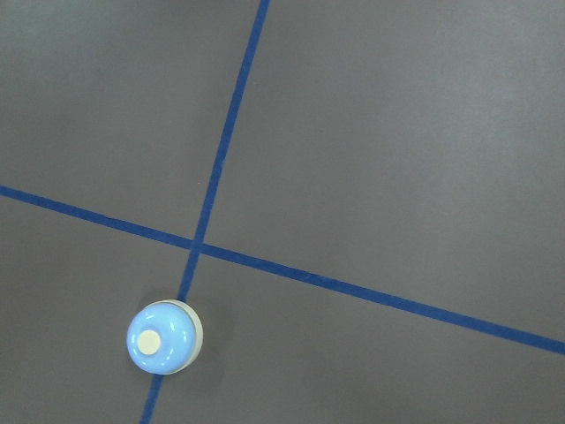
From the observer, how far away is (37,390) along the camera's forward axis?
1.277 ft

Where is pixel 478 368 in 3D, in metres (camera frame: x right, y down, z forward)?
(0.164, 0.132, 0.340)

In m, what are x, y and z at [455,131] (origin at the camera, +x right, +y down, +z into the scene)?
(0.159, -0.073, 0.372)

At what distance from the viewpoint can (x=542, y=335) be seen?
337 mm

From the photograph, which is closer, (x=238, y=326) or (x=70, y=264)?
(x=238, y=326)

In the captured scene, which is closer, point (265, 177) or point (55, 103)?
point (265, 177)

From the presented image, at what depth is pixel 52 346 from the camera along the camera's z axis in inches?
15.52

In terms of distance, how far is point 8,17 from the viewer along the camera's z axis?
0.464 metres

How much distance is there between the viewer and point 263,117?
0.401 m

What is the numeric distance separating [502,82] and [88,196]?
0.415m

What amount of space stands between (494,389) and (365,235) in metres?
0.164

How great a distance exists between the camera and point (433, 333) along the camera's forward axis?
349mm

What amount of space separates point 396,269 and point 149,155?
0.868ft

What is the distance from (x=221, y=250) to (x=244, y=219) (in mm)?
37

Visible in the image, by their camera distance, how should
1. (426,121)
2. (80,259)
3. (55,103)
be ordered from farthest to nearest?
(55,103) > (80,259) > (426,121)

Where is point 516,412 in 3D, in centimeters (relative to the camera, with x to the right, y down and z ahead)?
(19.1, 16.5, 33.1)

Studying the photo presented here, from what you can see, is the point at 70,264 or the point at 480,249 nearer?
the point at 480,249

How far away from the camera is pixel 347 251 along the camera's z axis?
0.370 metres

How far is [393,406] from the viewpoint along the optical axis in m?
0.344

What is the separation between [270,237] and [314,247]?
0.042 m

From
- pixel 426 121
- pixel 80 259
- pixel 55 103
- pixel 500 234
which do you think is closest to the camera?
pixel 500 234

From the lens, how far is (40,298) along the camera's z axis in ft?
1.326

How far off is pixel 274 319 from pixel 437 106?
24.7 cm
